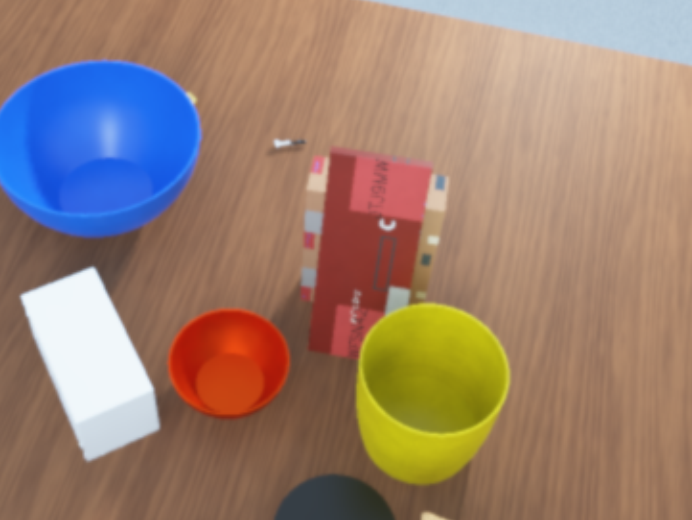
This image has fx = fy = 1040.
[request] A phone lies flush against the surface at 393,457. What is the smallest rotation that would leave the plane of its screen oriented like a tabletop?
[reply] 84 deg.
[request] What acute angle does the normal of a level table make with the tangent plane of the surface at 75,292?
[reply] 90 deg.
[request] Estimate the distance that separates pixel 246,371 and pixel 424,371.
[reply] 133 millimeters.
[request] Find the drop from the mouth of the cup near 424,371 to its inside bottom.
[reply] 85 millimeters.
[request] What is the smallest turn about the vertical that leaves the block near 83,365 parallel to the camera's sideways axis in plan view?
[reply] 61 deg.
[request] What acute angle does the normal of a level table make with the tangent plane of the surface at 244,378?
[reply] 90 deg.
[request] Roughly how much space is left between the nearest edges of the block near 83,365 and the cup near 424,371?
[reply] 138 millimeters.
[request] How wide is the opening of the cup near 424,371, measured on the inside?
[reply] 95 millimeters.
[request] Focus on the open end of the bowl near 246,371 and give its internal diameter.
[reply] 84 millimeters.
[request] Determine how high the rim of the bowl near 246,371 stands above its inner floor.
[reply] 33 millimeters.
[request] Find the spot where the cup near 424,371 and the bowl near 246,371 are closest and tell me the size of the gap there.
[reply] 52 millimeters.
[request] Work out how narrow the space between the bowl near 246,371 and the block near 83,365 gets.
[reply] 17 millimeters.
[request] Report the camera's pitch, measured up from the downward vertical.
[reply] 36 deg.
